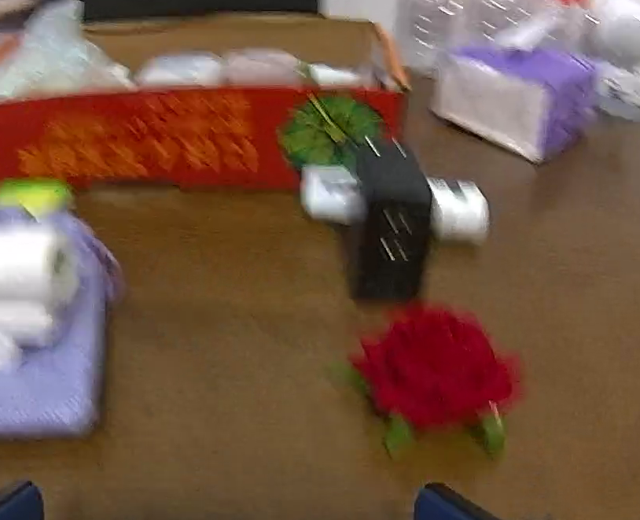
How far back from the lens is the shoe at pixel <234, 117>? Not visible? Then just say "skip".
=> skip
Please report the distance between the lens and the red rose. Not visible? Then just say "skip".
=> 19.5cm.
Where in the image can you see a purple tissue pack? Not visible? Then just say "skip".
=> <513, 97>
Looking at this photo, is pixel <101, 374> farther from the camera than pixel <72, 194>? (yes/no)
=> No.
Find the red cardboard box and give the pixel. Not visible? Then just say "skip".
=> <152, 149>
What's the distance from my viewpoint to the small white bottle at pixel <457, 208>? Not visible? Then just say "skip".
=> 30.5cm.
